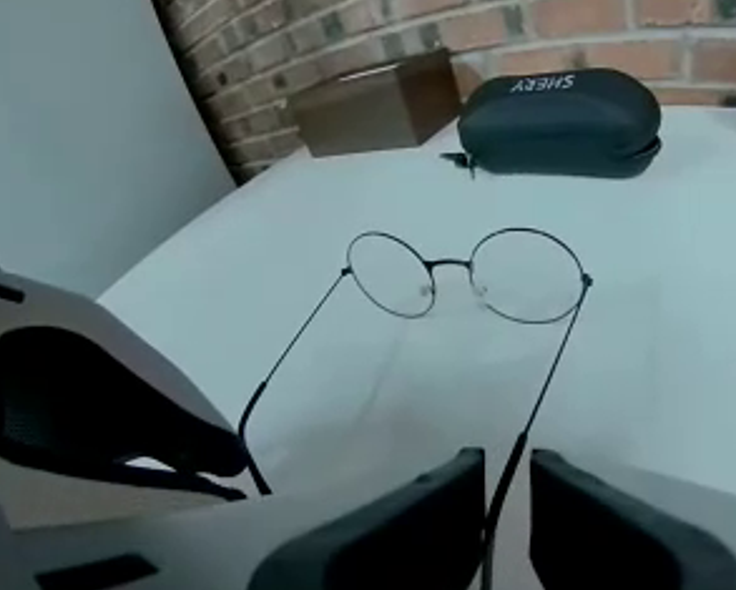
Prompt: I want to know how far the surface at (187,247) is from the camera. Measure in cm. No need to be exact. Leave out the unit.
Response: 47

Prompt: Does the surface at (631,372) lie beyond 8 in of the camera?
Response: No

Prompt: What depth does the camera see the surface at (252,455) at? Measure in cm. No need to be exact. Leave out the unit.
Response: 19

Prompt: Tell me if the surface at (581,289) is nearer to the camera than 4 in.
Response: No

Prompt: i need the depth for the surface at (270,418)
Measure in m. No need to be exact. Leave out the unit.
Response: 0.20

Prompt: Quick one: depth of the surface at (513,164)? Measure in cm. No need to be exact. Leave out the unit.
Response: 28

